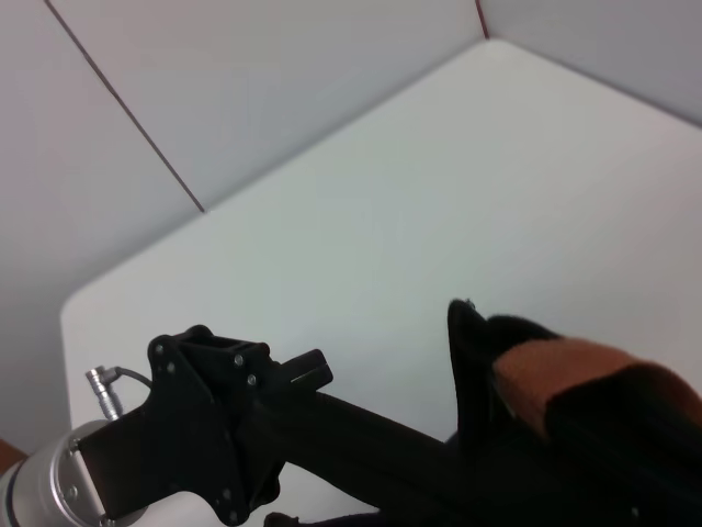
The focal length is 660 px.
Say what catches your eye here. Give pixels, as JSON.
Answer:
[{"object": "orange strap", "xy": [565, 373]}, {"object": "bag", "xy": [516, 460]}]

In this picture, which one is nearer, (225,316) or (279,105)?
(225,316)

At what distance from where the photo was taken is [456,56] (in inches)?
30.27

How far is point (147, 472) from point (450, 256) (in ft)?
1.076

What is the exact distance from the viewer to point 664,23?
53.0cm

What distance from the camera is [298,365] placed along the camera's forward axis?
0.254 meters

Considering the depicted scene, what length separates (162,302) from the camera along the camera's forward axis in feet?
2.181

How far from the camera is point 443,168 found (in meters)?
0.636

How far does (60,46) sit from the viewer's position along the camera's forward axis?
639 millimetres

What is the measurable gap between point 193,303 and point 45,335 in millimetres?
276

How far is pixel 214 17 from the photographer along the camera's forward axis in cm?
68.1

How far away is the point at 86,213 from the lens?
0.740 m

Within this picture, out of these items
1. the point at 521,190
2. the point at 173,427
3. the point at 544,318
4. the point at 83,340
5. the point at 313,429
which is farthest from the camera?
the point at 83,340

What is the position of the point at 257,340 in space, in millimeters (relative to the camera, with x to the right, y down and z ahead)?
(-88, 66, 577)

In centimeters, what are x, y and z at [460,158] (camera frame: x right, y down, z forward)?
(9.7, -10.2, 63.7)

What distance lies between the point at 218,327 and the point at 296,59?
0.320m

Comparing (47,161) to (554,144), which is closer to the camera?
(554,144)

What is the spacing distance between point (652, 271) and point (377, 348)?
0.673ft
